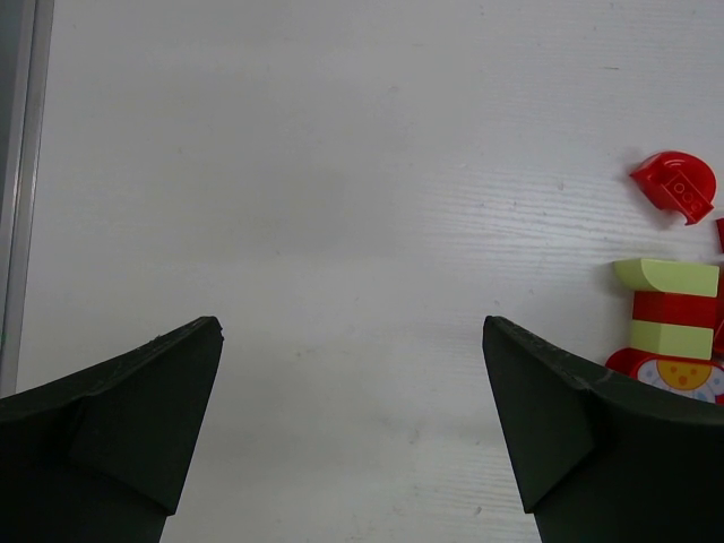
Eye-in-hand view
(1) Can you measure point [302, 319] to point [513, 122] in cm? A rough figure will do. Don't use digits.
Solution: Twenty centimetres.
(2) Depth of point [460, 18] from the viewer in cm? A rough figure will do. Don't use digits.
Solution: Thirty centimetres.
(3) depth of point [128, 160]
Use cm. A rough figure will do. Don't use digits.
Solution: Thirty-one centimetres.
(4) Could you estimate how far point [302, 319] is from the camera in cm? A rough figure will do. Don't use digits.
Solution: Thirty centimetres.
